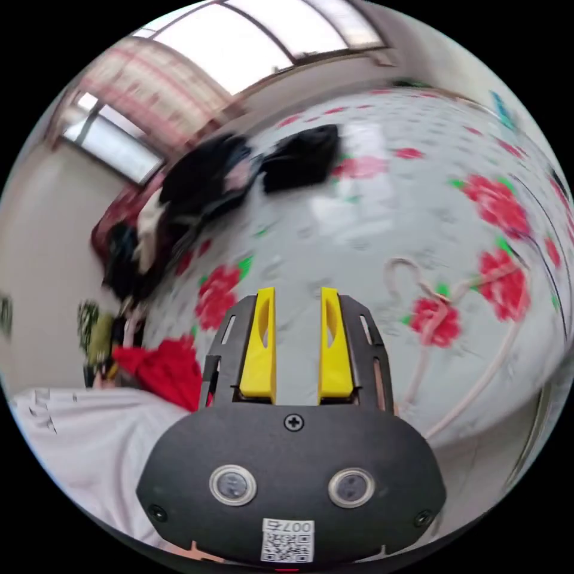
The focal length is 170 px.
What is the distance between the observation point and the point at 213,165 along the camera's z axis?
373 millimetres
